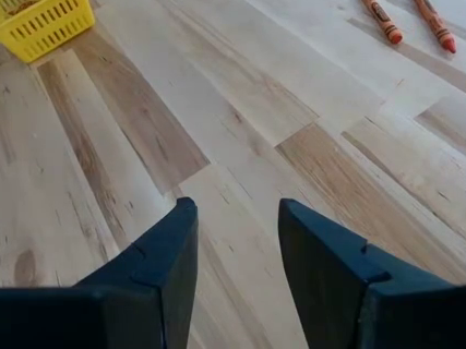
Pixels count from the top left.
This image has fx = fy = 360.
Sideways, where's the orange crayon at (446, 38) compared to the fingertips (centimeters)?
17.5 cm to the right

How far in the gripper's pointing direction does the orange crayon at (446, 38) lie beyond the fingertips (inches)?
7.7 in

